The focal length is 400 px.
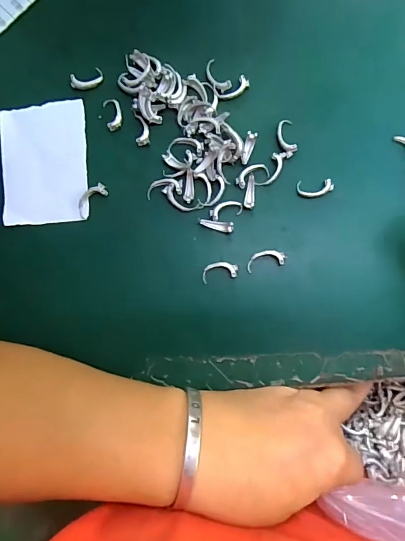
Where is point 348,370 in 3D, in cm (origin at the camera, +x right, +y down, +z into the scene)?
(8.5, 5.8, 23.2)

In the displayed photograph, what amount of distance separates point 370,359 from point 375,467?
107 mm

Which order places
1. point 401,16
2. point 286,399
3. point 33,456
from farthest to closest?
point 401,16
point 286,399
point 33,456

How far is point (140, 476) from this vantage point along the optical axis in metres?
0.180

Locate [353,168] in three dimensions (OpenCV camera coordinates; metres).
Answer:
(0.092, -0.062, 0.240)

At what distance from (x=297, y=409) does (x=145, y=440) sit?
0.267ft

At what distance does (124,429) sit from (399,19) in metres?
0.284

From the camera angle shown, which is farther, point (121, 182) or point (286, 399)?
point (121, 182)

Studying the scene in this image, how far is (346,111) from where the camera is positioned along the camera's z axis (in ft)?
0.788

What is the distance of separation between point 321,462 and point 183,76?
0.231 metres

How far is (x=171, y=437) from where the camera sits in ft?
0.619

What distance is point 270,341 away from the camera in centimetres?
23.7

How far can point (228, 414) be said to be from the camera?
202 mm

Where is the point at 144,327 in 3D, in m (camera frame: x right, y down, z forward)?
(-0.035, 0.034, 0.242)

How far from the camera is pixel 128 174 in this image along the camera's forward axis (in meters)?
0.246

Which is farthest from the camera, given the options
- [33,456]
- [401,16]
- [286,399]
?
[401,16]

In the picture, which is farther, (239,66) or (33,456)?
(239,66)

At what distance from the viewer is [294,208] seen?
9.45 inches

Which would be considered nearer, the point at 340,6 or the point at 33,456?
the point at 33,456

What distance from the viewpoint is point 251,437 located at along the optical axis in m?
0.196

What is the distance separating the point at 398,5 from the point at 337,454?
26.7 centimetres

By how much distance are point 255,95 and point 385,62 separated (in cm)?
8.2

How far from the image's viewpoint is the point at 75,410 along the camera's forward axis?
18.8 cm
